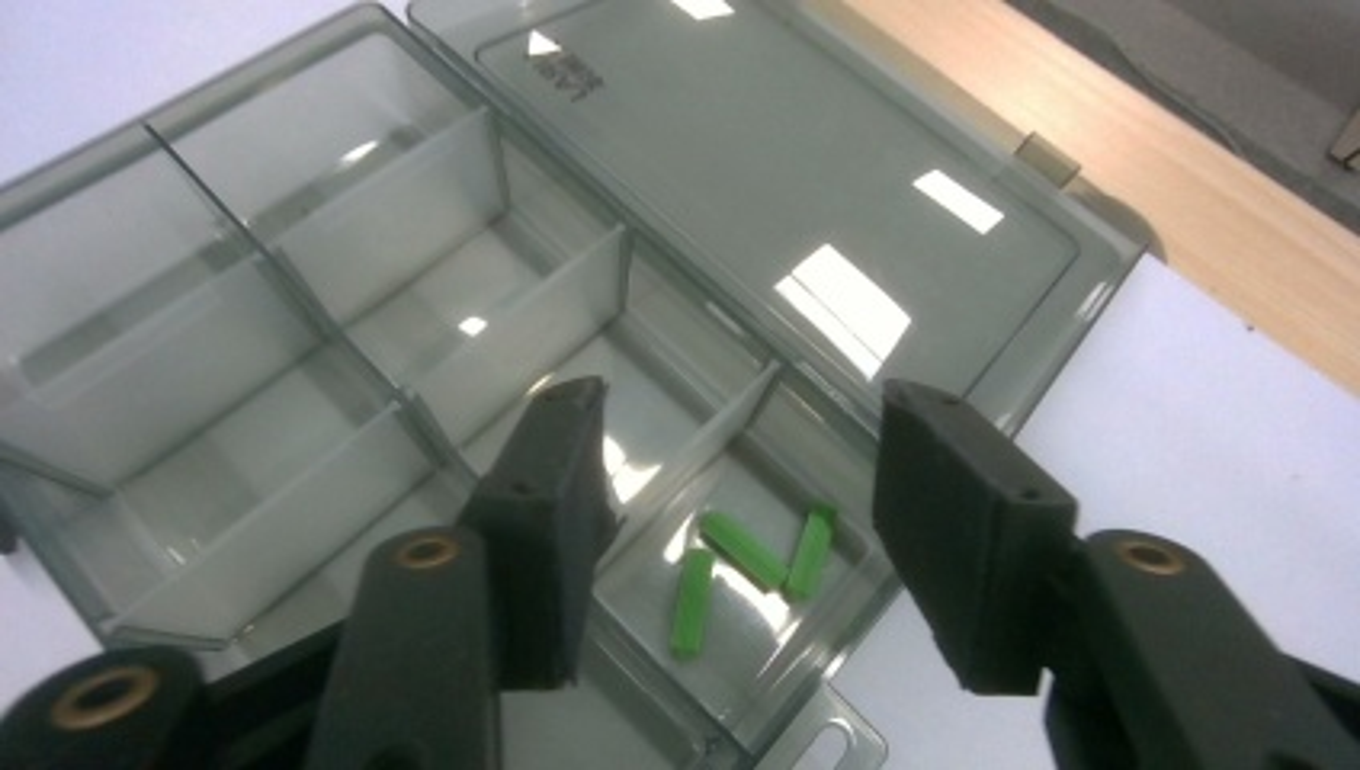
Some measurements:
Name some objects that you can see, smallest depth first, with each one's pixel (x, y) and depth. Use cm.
- green plastic block: [694, 598], 16.5 cm
- clear plastic organizer box: [280, 322], 16.8 cm
- green plastic block: [806, 572], 17.1 cm
- green plastic block: [720, 530], 17.4 cm

